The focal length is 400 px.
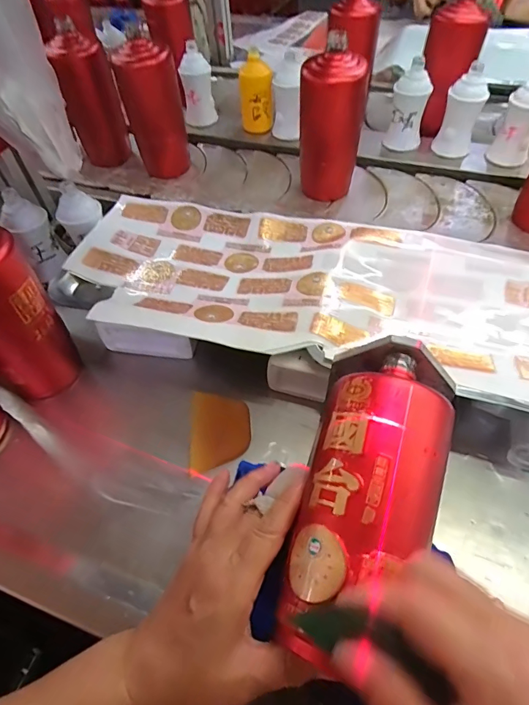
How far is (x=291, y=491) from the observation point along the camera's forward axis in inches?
10.71

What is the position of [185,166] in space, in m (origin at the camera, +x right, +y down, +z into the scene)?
(-0.131, -0.309, 0.666)

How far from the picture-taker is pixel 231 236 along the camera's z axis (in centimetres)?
51.7

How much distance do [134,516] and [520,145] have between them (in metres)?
0.710

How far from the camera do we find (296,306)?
0.423m

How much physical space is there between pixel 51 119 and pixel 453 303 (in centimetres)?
46.8

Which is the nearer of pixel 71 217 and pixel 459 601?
pixel 459 601

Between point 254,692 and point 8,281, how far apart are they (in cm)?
34.8

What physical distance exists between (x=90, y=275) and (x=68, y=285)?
3.0 centimetres

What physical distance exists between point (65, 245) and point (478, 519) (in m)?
0.593

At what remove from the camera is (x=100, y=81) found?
23.55 inches

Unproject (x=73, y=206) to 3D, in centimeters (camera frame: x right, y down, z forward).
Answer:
(-23.5, -18.0, 49.3)

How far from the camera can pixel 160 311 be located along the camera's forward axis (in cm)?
43.0

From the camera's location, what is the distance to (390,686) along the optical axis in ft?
0.532

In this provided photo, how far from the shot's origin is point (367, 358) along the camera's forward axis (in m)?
0.319

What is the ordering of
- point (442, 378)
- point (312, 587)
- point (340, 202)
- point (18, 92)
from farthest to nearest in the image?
1. point (340, 202)
2. point (18, 92)
3. point (442, 378)
4. point (312, 587)

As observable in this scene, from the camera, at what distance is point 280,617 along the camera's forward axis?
231 mm

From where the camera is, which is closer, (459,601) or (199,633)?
(459,601)

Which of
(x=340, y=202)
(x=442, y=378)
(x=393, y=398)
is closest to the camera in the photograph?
(x=393, y=398)

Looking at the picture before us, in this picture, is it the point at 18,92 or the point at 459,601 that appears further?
the point at 18,92

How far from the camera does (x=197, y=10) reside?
89.9cm

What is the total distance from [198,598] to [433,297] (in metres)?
0.362

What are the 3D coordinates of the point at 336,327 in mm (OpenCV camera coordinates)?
(73, -25, 405)
